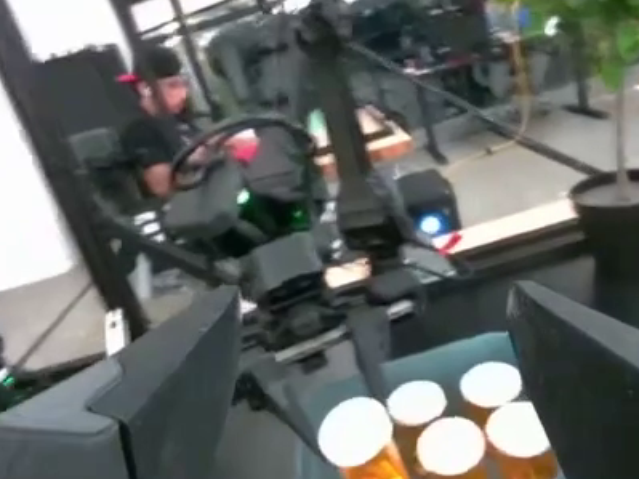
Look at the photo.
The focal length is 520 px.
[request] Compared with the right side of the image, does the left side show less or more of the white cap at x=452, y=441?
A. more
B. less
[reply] B. less
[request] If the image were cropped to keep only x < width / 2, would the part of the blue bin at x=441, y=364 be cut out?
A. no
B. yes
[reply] B. yes
